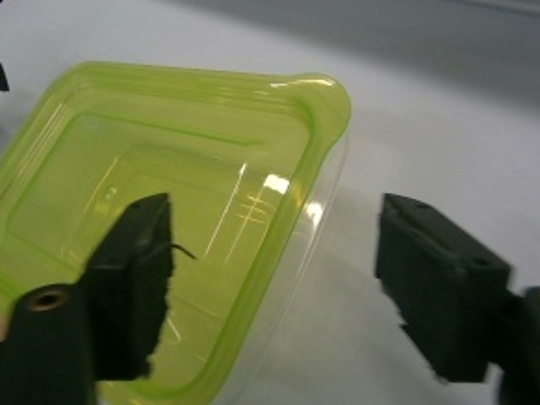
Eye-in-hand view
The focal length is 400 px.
Please tell me the depth of the lid near x=205, y=197 as seen from the camera. (Unit: inches) Reply in plain English. -> The range from the camera to the lid near x=205, y=197 is 7 inches.
What's the z-distance of the point at x=461, y=322 from the camera? (Unit: inches) Reply in plain English. -> The estimated depth of the point at x=461, y=322 from the camera is 3 inches.
Along the optical axis, what's the offset from the point at x=255, y=169 to the point at x=282, y=45? (Unit: inches) Reply in plain English. -> Compared with the point at x=255, y=169, the point at x=282, y=45 is farther from the lens by 1 inch.
